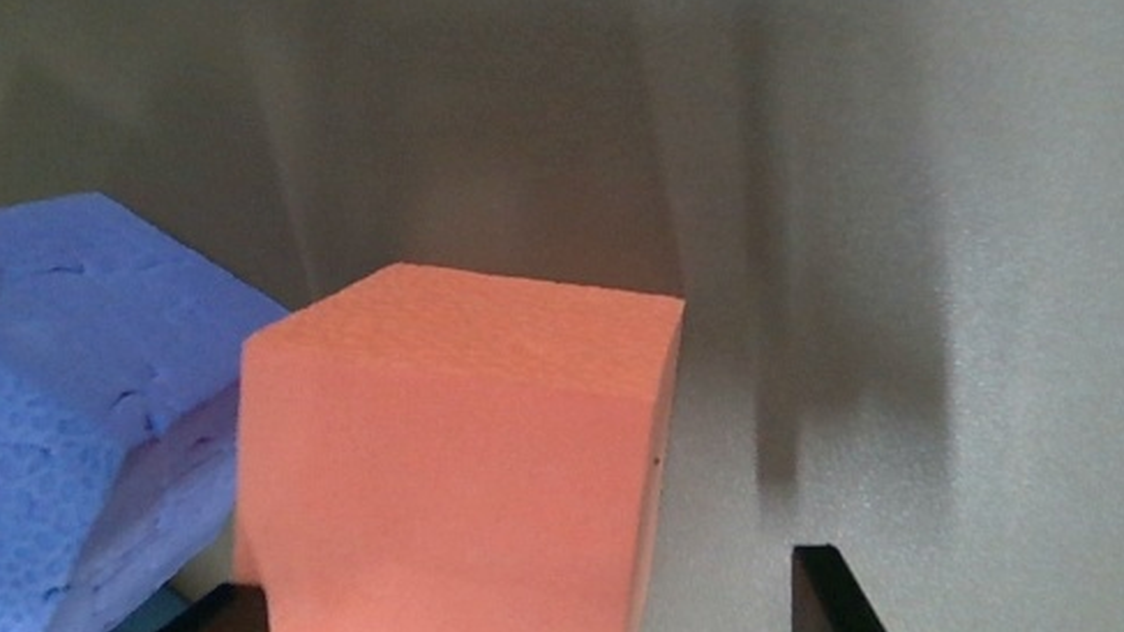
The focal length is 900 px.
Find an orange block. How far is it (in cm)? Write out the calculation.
Position in the image: (458, 520)
Edge pixels: (238, 487), (644, 547)
Apparent size = sqrt((644 - 238)^2 + (547 - 487)^2) = 410 px
Actual size: about 5.8 cm
Distance = focal length * actual size / apparent size = 900 * 5.8 / 410 = 12.7 cm
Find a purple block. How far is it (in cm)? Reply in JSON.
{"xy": [8, 416], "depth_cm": 12.6}
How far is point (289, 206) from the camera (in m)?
0.180
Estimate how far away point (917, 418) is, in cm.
16.5
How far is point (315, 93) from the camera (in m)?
0.175
